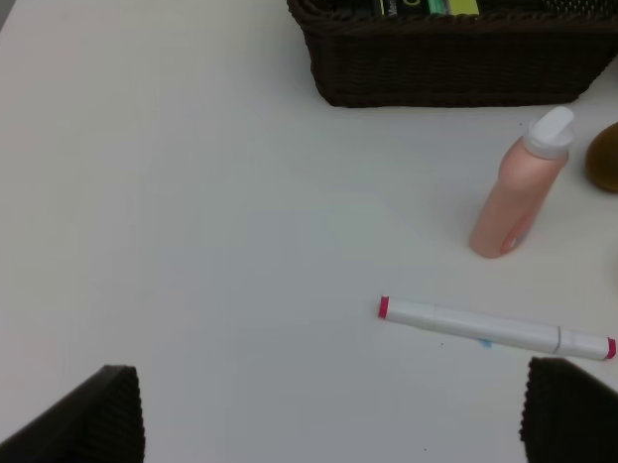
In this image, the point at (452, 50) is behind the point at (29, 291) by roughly 6.9 cm.
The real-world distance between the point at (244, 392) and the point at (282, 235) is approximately 13.1 cm.
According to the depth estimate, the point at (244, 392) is 38.9 cm from the camera.
